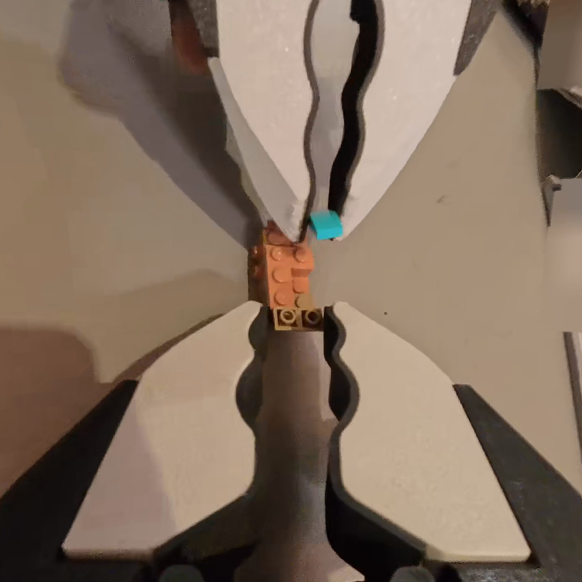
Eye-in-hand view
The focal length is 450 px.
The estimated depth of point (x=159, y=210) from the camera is 161 millimetres.
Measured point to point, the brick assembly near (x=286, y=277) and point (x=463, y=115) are 165 millimetres apart.
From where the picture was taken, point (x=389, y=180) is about 141 millimetres away.
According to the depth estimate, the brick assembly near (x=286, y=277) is 148 millimetres from the camera.
